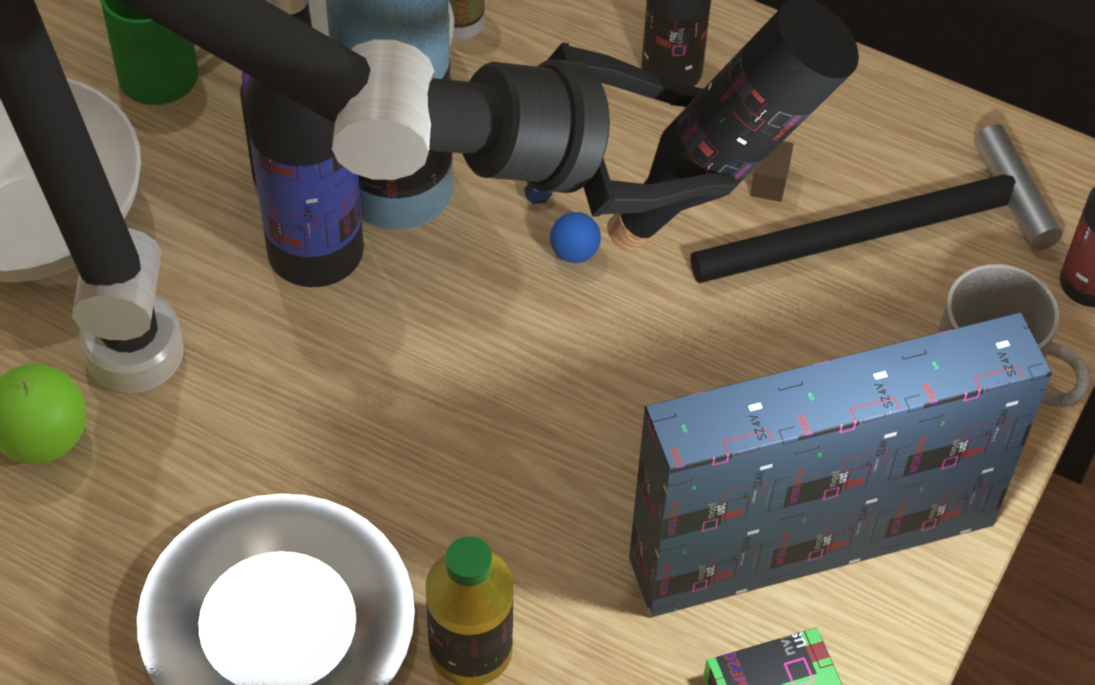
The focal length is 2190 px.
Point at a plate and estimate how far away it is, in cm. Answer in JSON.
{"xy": [276, 598], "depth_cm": 154.2}
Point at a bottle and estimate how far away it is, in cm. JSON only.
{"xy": [470, 613], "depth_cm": 143.1}
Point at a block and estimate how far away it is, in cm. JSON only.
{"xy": [772, 174], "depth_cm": 172.9}
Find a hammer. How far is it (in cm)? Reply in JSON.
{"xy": [899, 217], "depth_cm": 171.6}
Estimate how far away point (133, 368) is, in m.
1.612
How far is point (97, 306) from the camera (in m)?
1.553
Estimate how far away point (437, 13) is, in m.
1.552
